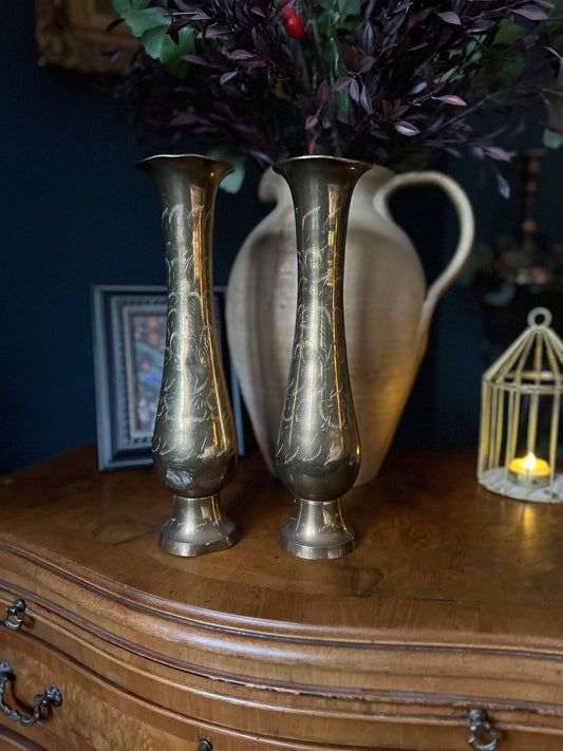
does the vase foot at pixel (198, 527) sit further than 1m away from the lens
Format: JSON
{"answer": false}

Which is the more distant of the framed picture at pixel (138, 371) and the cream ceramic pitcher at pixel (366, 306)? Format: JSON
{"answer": "framed picture"}

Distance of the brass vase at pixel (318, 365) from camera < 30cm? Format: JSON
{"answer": false}

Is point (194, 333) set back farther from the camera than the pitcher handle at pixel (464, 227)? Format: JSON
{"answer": false}

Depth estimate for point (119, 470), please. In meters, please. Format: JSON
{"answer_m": 0.766}

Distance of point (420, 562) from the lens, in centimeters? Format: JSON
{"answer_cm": 57.8}

